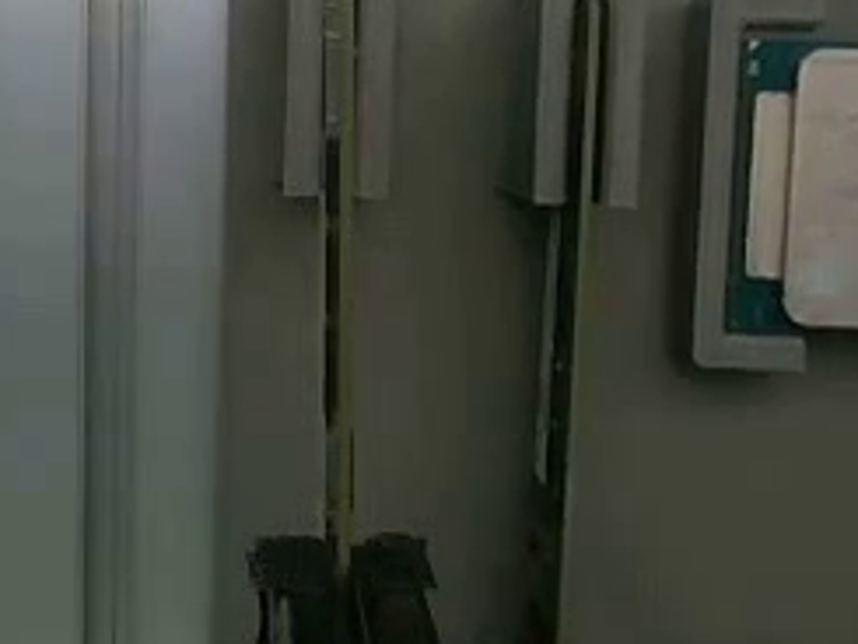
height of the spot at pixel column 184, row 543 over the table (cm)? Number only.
0.0

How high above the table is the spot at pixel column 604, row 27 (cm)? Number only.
3.0

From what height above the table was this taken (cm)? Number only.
23.0

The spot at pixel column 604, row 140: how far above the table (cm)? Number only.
2.9

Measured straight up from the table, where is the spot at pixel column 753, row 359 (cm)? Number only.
1.9

